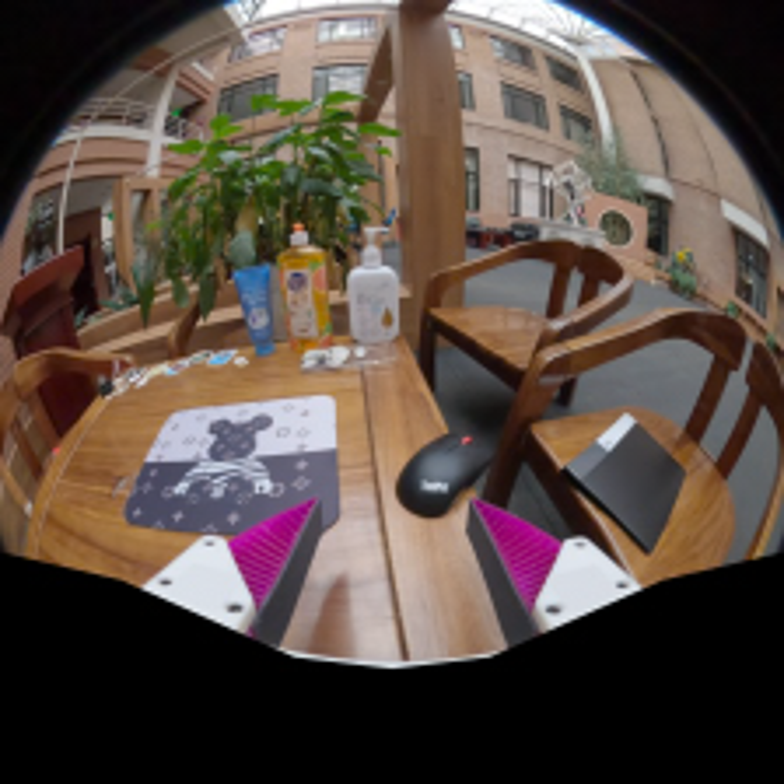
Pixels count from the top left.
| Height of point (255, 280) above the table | 14 cm |
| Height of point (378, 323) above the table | 4 cm |
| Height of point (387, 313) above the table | 5 cm |
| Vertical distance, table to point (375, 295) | 9 cm |
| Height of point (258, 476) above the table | 0 cm |
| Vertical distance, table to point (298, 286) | 12 cm |
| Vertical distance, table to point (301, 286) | 12 cm |
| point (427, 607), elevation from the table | 0 cm |
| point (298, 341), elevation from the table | 2 cm |
